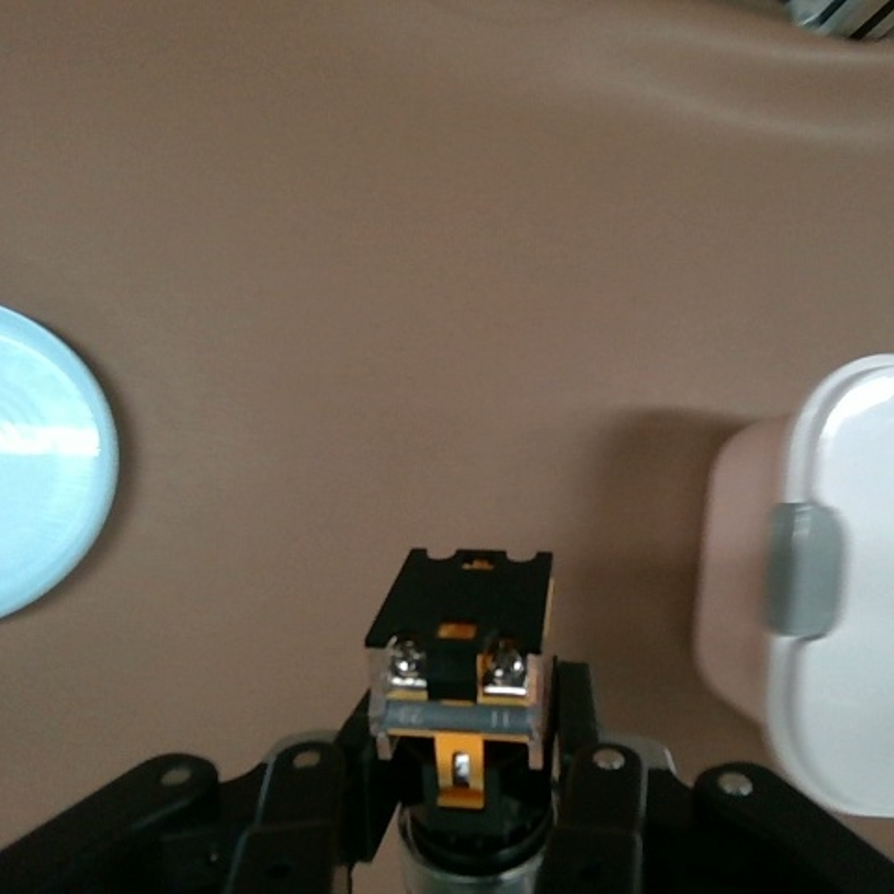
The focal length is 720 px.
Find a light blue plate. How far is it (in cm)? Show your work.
Position in the image: (23, 451)
Opposite edges: (21, 317), (21, 606)
Size in the image = 606 - 317 = 289 px
Physical size: about 16.2 cm
Depth = focal length * physical size / size in the image = 720 * 16.2 / 289 = 40.4 cm
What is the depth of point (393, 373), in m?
0.465
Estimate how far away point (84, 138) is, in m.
0.430
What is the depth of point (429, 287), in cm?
47.4
